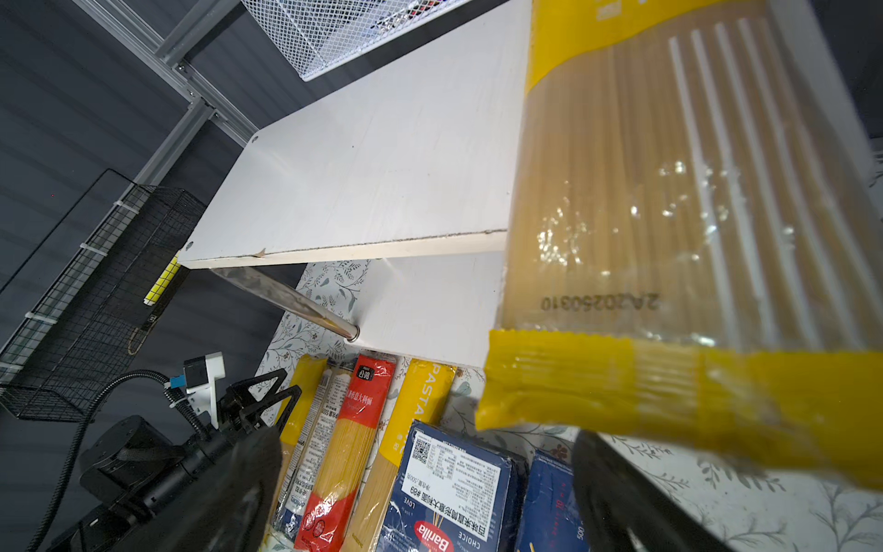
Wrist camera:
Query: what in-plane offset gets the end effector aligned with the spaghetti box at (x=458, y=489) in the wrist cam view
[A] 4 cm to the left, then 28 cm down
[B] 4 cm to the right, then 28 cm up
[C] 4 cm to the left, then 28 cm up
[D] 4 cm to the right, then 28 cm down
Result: [D] 4 cm to the right, then 28 cm down
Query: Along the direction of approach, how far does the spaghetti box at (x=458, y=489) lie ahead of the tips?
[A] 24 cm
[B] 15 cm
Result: [B] 15 cm
